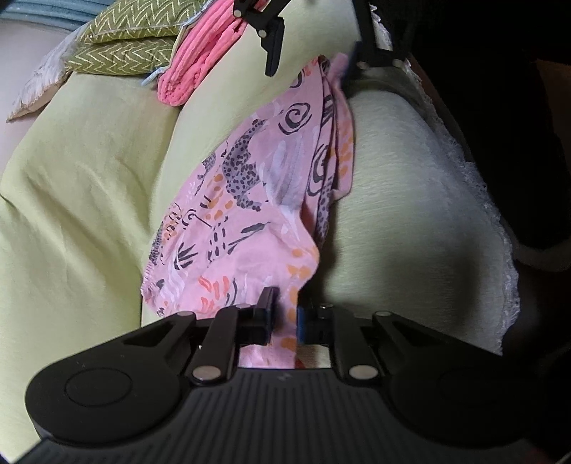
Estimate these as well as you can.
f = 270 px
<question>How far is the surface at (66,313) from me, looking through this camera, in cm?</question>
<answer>41.9 cm</answer>
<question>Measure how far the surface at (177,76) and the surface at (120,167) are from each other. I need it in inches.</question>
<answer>10.8 in</answer>
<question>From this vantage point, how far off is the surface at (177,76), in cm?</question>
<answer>54.7 cm</answer>
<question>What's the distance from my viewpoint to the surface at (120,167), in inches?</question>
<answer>21.2 in</answer>
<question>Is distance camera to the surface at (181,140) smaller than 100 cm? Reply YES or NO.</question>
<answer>YES</answer>
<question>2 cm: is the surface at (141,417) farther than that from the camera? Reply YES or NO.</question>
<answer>YES</answer>
